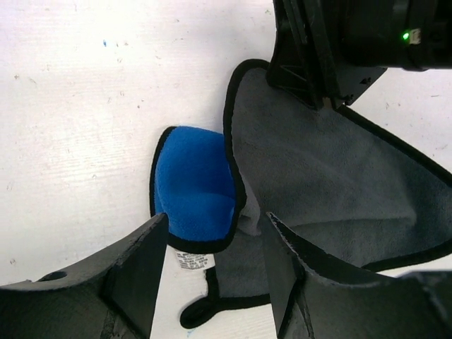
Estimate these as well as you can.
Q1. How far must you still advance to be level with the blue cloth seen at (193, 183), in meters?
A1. 0.063 m.

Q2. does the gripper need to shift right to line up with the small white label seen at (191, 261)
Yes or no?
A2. No.

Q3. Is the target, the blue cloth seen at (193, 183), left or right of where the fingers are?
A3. Left.

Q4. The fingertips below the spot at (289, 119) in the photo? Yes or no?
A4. Yes.

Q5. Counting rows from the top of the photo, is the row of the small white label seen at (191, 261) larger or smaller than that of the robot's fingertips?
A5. Larger.

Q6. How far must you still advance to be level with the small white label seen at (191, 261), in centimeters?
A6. 2.5 cm.

